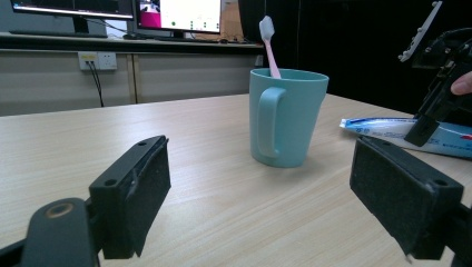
Input: From the camera's point of view, is the mug at 285,98 or the toothbrush at 266,25 farther away? Return JSON.
Output: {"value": "toothbrush"}
Input: What's the actual width across the mug at 285,98 in inches? Return JSON.
Output: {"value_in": 2.8}
Input: Between the toothpaste tube at 450,141 and the toothbrush at 266,25, how far is it in inches? Return JSON.
Output: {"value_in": 11.2}
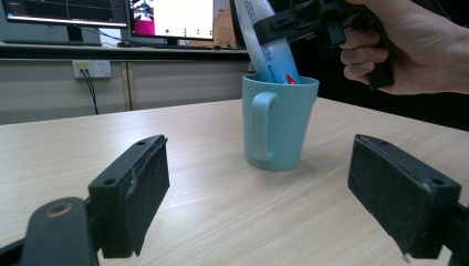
Input: Between the mug at 278,103 and the toothpaste tube at 271,55, how far is it in inches? Return JSON.
Output: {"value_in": 2.1}
